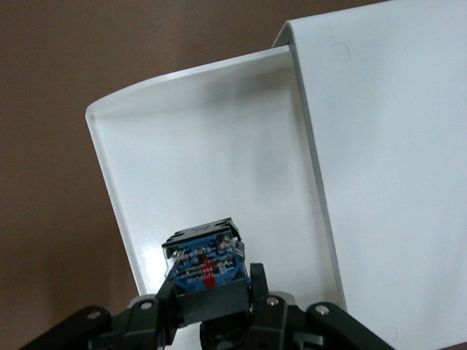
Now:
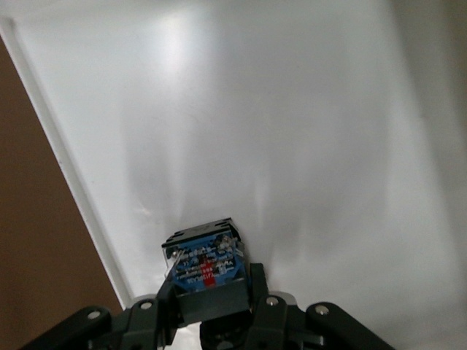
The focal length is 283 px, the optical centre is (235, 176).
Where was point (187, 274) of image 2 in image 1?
moved
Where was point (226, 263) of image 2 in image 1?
moved
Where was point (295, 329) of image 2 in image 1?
on the gripper
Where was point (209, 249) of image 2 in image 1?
moved
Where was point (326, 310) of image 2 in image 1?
on the gripper
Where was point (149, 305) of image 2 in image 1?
on the gripper
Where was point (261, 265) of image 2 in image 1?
on the gripper
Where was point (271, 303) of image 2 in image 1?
on the gripper
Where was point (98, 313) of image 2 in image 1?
on the gripper
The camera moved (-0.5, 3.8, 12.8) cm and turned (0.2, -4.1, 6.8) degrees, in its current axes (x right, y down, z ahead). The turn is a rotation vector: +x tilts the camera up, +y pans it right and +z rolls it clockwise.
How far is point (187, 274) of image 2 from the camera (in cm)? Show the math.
Same point in image 1: it moved, so can't triangulate
Depth by eye ≈ 13.4 cm
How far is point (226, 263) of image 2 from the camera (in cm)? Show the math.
Same point in image 1: it moved, so can't triangulate
Depth by eye ≈ 13.4 cm
